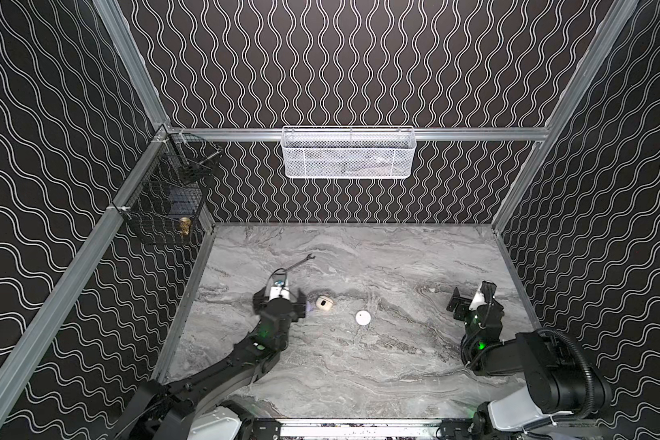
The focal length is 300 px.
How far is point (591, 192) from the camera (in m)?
0.789
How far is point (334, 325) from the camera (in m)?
0.958
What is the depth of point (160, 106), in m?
0.878
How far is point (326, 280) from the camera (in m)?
1.065
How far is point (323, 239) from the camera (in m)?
1.188
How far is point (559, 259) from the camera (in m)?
0.905
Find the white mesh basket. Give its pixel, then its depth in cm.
(326, 151), 61.1 cm
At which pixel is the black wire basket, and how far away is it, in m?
(166, 205), 0.957 m
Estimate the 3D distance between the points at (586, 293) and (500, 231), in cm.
49.6
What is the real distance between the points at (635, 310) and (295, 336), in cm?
83.7
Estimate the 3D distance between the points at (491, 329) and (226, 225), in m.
1.027
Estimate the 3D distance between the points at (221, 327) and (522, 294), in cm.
104.3
